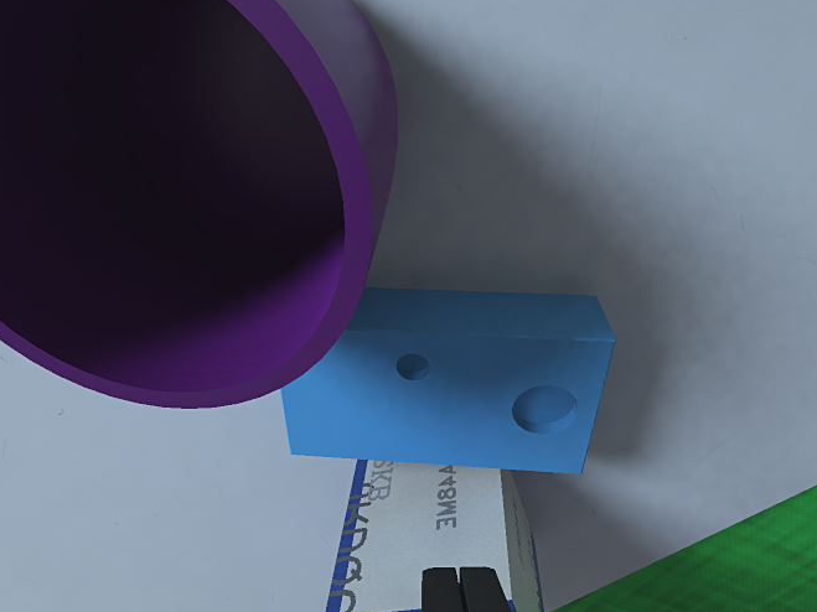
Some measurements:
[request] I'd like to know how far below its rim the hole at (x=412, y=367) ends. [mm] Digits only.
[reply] 4
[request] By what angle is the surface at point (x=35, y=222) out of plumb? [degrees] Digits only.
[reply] 1
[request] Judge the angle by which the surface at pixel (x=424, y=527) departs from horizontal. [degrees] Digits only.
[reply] 90
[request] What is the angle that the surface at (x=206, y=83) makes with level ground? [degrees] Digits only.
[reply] 0
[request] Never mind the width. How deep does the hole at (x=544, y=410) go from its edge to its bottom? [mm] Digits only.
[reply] 4
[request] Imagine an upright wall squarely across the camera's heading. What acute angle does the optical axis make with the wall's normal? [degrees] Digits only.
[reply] 59
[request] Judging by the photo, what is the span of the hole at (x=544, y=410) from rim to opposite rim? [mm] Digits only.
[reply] 17
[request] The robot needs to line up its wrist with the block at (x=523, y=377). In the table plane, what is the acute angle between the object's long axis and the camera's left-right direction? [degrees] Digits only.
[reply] 0
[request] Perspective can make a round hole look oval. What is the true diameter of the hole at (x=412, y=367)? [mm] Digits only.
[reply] 9
